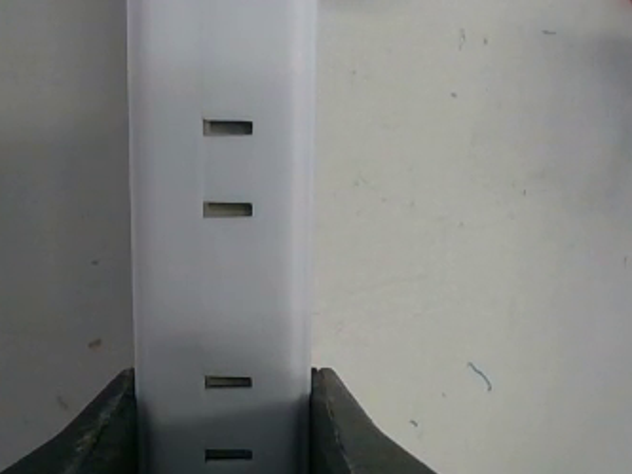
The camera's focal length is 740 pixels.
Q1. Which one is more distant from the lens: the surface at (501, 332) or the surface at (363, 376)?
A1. The surface at (501, 332)

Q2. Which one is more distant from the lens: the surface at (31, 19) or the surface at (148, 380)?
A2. The surface at (31, 19)

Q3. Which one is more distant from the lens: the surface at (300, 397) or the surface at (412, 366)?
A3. The surface at (412, 366)

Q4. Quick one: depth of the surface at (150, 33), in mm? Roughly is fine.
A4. 111 millimetres

